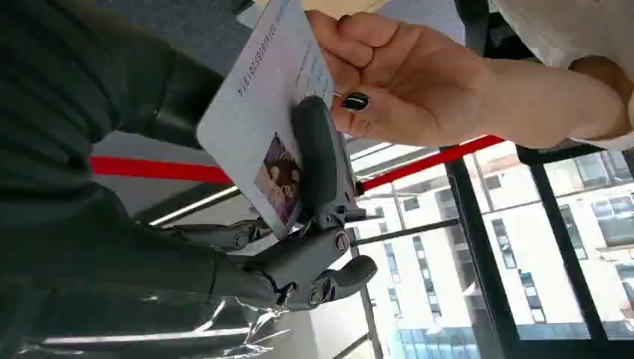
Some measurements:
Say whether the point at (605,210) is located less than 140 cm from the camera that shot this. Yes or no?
no

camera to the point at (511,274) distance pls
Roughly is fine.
297 cm

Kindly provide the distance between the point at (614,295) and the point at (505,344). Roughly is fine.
89 cm

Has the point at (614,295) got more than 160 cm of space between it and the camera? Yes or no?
yes

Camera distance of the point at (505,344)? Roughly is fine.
269 cm

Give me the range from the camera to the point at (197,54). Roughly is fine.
173 cm

